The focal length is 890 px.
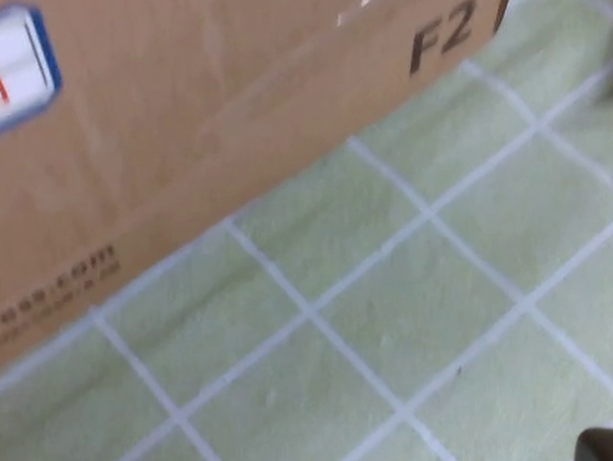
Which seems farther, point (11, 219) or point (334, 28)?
point (334, 28)

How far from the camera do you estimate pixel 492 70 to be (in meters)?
0.312

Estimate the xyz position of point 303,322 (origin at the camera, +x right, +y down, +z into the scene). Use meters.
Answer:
(-0.001, 0.028, 0.268)

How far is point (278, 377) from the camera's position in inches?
10.21

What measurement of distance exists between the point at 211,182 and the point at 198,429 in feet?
0.231

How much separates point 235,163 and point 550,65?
0.126 m

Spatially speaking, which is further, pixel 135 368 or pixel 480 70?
pixel 480 70

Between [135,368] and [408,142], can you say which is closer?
[135,368]

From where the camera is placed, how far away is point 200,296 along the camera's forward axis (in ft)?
0.892

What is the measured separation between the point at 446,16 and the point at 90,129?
0.126m

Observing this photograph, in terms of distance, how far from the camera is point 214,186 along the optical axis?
25.7 centimetres

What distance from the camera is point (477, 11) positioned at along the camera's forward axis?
0.939 ft

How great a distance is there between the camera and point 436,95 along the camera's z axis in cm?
30.7

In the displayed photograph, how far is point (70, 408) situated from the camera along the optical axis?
0.836ft

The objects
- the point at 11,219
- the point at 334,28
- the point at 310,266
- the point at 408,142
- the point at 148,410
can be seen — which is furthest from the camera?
the point at 408,142

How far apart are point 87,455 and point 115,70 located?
0.117 metres

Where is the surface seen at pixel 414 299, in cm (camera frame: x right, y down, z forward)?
(3.3, 2.1, 27.1)

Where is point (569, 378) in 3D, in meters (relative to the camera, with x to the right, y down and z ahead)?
(0.076, 0.043, 0.259)

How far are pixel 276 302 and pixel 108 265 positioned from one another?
0.172ft

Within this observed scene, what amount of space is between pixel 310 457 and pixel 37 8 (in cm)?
14.4

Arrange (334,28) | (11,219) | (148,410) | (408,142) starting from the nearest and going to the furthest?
(11,219) → (334,28) → (148,410) → (408,142)

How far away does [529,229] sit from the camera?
0.928 feet

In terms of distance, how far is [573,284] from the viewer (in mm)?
274
